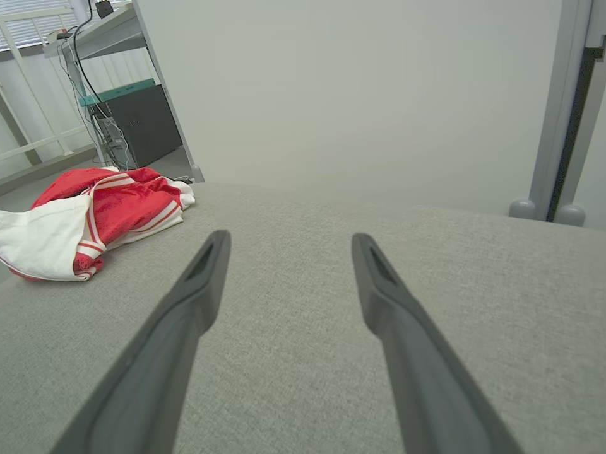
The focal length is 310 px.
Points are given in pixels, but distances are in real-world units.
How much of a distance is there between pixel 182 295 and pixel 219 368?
162 millimetres

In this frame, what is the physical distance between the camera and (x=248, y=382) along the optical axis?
202mm

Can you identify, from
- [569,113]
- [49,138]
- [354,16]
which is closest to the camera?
[569,113]

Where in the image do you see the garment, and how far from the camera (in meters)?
[82,221], 0.354 meters

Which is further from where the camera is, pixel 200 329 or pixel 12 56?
pixel 12 56

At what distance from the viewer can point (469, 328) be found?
8.18 inches

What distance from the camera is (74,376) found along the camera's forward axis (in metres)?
0.23

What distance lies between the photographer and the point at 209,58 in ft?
2.61

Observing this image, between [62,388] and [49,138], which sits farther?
[49,138]

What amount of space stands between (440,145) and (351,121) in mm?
189

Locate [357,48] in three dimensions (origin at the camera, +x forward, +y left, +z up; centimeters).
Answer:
(57.9, -10.4, 34.0)

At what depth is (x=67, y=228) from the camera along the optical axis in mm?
350

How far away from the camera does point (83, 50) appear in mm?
1394

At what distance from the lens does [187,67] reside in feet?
2.82

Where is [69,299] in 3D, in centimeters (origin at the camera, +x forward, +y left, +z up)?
(32.1, 25.3, -7.9)

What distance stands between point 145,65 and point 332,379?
330.7 centimetres

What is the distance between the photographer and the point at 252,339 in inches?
9.05

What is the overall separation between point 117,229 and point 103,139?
2013 mm
